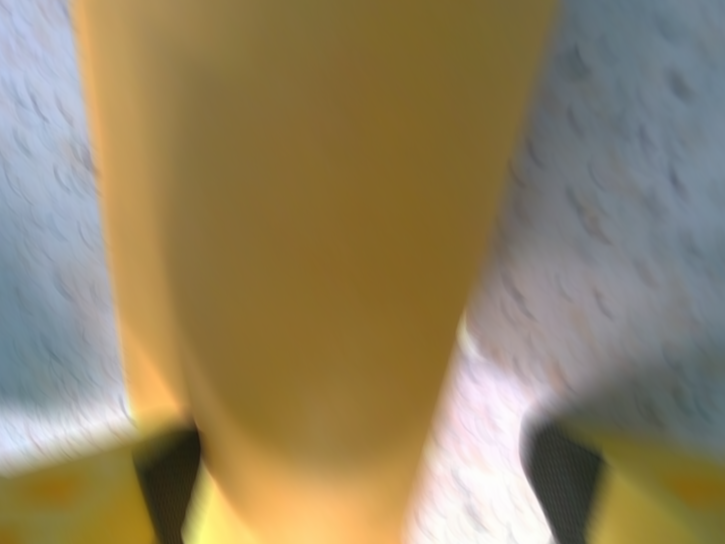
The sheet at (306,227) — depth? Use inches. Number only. 3.2
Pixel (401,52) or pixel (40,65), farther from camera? pixel (40,65)
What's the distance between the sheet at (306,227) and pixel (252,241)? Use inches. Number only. 0.5
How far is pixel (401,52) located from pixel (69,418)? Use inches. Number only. 6.0
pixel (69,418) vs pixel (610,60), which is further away pixel (69,418)
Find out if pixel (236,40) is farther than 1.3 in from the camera Yes
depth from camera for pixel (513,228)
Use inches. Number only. 2.9
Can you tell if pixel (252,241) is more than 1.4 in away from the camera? Yes
